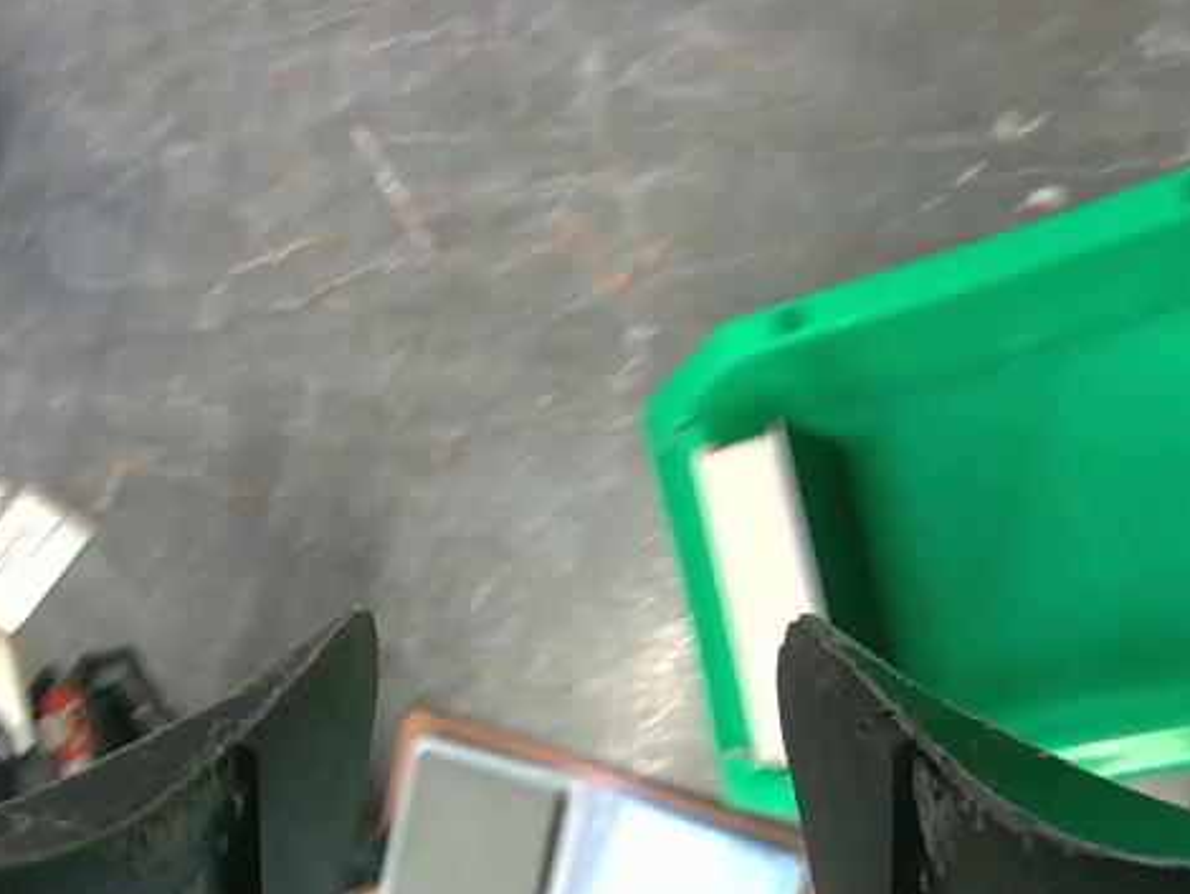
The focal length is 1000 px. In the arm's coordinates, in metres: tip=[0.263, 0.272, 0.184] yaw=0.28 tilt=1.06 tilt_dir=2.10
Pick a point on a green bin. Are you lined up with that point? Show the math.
Green bin: pixel (1095, 439)
Going straight down, the gripper lands at: (761, 638)
Gap right in the picture ≈ 0.085 m
Gap up in the picture ≈ 0.055 m
Picture right, in the arm's axes = (cos(yaw), sin(yaw)) = (cos(0.28), sin(0.28)) = (0.961, 0.276)
Picture up, in the arm's axes = (-sin(yaw), cos(yaw)) = (-0.276, 0.961)
Move = gap right × picture right + gap up × picture up = 0.085 × (0.961, 0.276) + 0.055 × (-0.276, 0.961) = (0.067, 0.076) m
New position = tip + move = (0.263, 0.272) + (0.067, 0.076) = (0.330, 0.348) m
Distance to move = √(0.067² + 0.076²) = 0.101 m
Lined up (within 0.02 m)? 0.101 ≥ 0.02, so no
